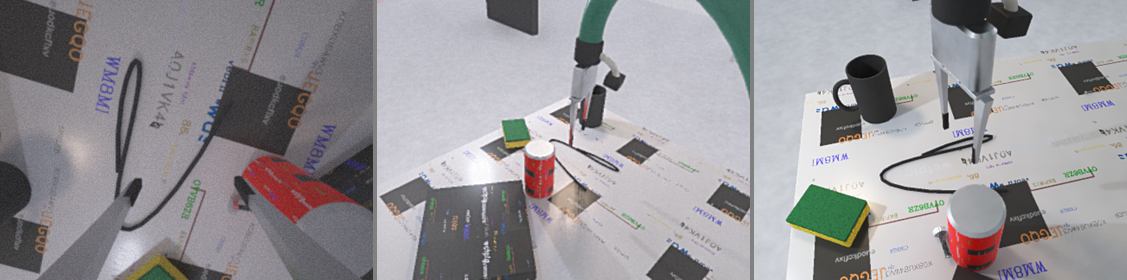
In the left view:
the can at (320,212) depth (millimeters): 143
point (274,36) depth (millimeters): 233
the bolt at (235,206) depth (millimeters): 253
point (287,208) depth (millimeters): 162
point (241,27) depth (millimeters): 230
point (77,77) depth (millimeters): 234
